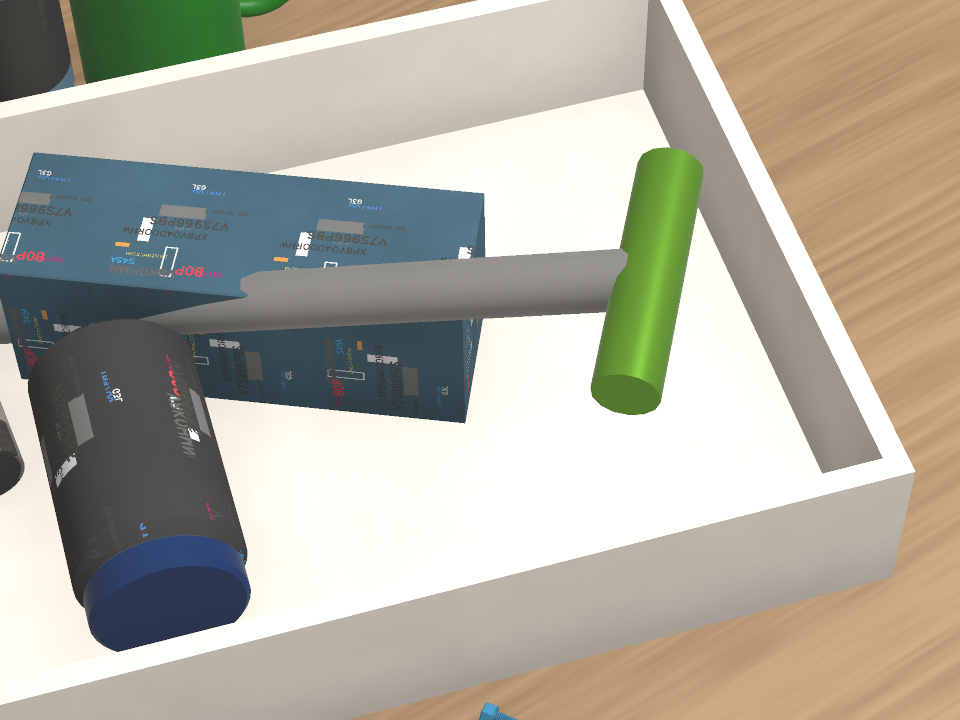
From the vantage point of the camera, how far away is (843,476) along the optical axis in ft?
3.10

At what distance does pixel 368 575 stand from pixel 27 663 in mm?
142

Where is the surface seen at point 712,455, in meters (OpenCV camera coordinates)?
(0.099, 0.041, 1.042)

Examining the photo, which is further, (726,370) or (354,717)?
(726,370)

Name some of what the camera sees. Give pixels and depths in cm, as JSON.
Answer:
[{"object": "jar", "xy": [138, 484], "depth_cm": 95.1}, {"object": "box", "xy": [222, 236], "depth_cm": 102.3}]

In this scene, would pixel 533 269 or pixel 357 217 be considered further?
pixel 357 217

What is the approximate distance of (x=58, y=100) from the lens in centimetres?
107.5

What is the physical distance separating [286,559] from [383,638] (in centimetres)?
9.6

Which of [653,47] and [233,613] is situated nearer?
[233,613]

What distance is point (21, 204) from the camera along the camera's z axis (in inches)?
40.77

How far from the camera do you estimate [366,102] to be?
44.36 inches

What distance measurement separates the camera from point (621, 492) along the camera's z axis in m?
1.03

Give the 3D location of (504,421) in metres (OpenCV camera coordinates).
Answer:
(0.011, 0.026, 1.054)

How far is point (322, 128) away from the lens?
1132 millimetres

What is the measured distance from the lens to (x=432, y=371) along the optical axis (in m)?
1.03

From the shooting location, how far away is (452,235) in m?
1.02

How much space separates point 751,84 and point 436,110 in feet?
0.51

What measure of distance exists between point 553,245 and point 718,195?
0.261 ft
